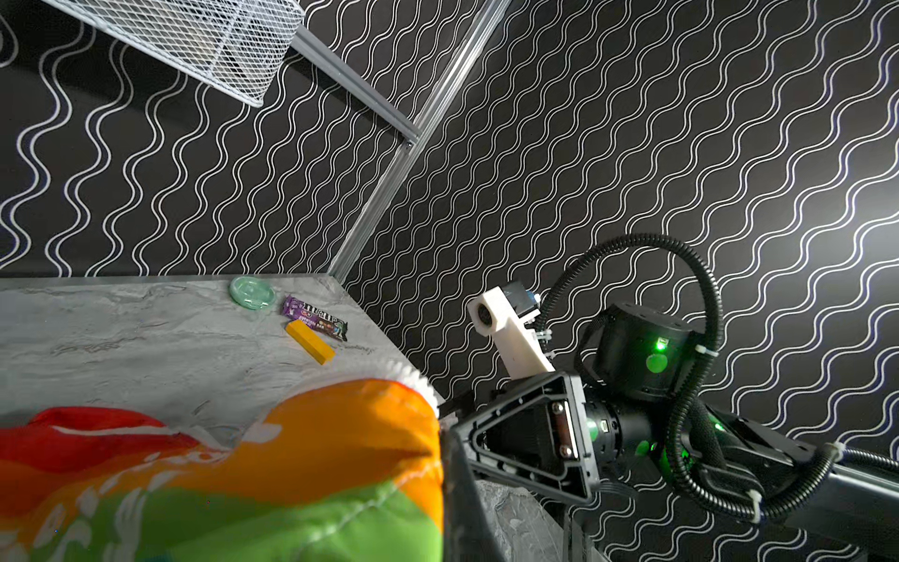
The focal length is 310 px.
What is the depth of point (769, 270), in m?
0.488
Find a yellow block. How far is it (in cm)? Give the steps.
Location: (309, 341)
Edges: (289, 322), (330, 360)
Apparent size = √((330 - 289)² + (360 - 322)²) = 56 px
Actual size ≈ 9.6 cm
Depth = focal length × actual size / apparent size = 310 × 9.6 / 56 = 53.1 cm
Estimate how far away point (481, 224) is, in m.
0.707
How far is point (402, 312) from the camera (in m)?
0.801
